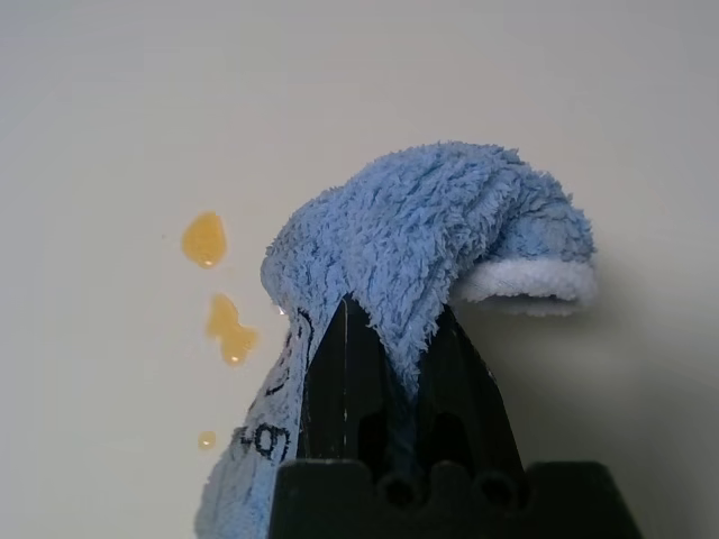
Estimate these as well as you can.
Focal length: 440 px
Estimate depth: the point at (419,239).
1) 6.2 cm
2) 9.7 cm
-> 2
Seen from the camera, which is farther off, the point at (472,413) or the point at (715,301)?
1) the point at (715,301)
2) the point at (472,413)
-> 1
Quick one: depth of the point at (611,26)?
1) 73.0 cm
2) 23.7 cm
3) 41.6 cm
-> 2
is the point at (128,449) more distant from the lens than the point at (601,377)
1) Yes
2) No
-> 1
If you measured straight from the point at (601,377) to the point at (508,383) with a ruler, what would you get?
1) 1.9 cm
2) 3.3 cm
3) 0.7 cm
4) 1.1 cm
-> 2
